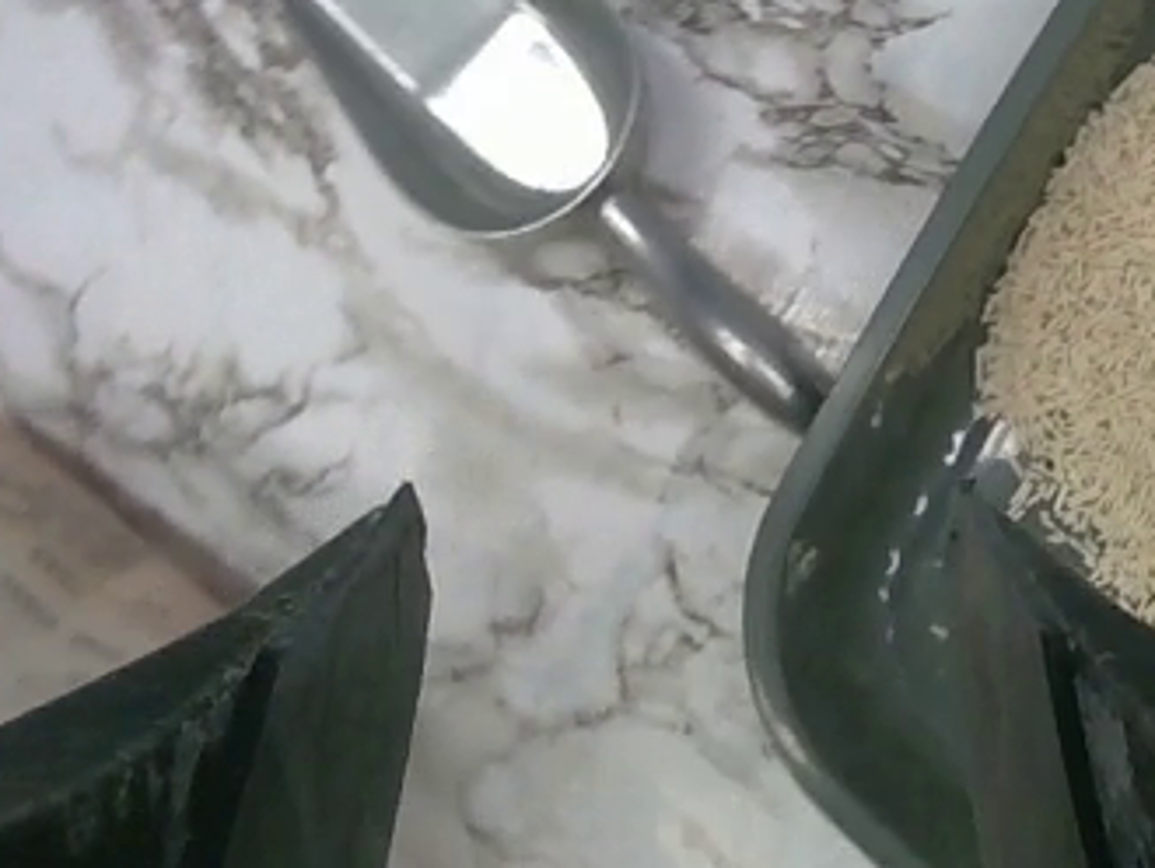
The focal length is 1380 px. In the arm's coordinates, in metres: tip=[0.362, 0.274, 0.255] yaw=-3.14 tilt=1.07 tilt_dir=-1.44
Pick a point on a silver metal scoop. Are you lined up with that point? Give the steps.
Silver metal scoop: at (488, 78)
Where the gripper would land, going straight down: (926, 578)
Error right in the picture ≈ -0.127 m
Error up in the picture ≈ 0.152 m
Picture right, in the arm's axes = (cos(yaw), sin(yaw)) = (cos(-3.14), sin(-3.14)) = (-1.000, -0.002)
Picture up, in the arm's axes = (-sin(yaw), cos(yaw)) = (0.002, -1.000)
Move = error right * picture right + error up * picture up = -0.127 * (-1.000, -0.002) + 0.152 * (0.002, -1.000) = (0.127, -0.152) m
Target = tip + move = (0.362, 0.274) + (0.127, -0.152) = (0.489, 0.122) m
Length of the move = sqrt(0.127^2 + (-0.152)^2) = 0.198 m
Lined up (within 0.02 m)? 0.198 >= 0.02, so no
